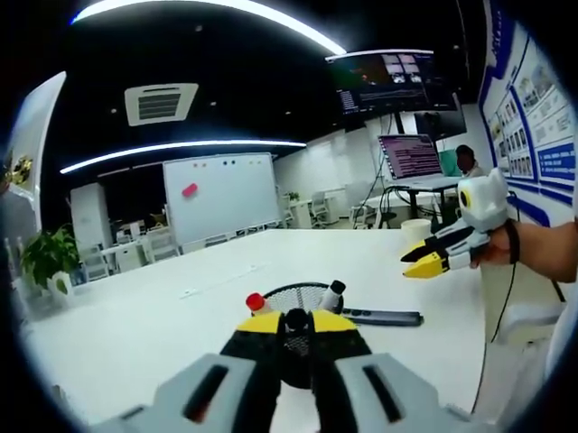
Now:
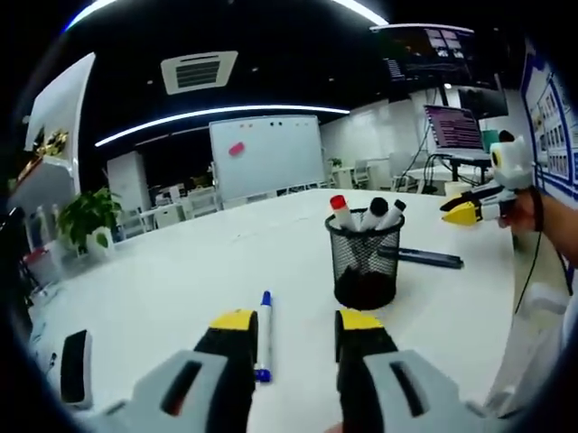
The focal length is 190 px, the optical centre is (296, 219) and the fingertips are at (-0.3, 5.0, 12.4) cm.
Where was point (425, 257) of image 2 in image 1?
[379, 318]
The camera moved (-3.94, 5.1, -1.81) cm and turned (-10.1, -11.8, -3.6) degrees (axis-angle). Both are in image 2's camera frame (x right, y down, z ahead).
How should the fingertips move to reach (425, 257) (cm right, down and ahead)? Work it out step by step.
Match in image 1: (379, 318)
Lens distortion: too large to triangulate
Depth ≈ 23.6 cm
Right of the camera ≈ 19.6 cm
Down from the camera ≈ 5.8 cm
From the fingertips = (right, down, depth) - fingertips = (19.6, 5.8, 23.6) - (-0.3, 5.0, 12.4) = (19.9, 0.8, 11.2) cm
Between the fingers? no
